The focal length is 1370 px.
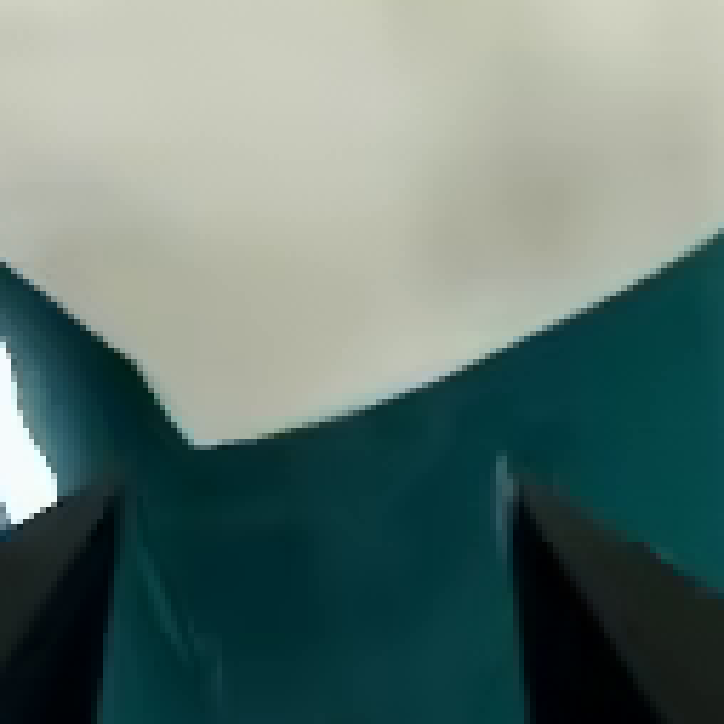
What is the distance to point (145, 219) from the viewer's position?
215mm

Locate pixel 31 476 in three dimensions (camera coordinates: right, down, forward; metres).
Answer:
(-0.054, 0.019, 0.225)

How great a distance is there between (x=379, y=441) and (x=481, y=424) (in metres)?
0.018

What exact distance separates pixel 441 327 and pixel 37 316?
66 mm

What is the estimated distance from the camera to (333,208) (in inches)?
8.63

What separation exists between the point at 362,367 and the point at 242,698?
0.063 meters

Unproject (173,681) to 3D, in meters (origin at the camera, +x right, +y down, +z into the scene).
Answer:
(-0.032, 0.055, 0.239)

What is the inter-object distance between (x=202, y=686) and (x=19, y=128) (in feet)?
0.331

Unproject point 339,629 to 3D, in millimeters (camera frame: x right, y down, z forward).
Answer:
(-4, 47, 242)

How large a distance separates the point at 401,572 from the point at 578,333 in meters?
0.052

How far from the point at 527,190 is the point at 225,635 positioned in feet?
0.301

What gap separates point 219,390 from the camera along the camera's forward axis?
224 millimetres

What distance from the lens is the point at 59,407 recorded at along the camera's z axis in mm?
223

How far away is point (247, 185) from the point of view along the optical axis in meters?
0.216

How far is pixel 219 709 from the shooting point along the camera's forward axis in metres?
0.242

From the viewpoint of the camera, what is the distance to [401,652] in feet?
0.802

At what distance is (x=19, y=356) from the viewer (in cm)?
22.0

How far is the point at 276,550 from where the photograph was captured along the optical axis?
0.774ft
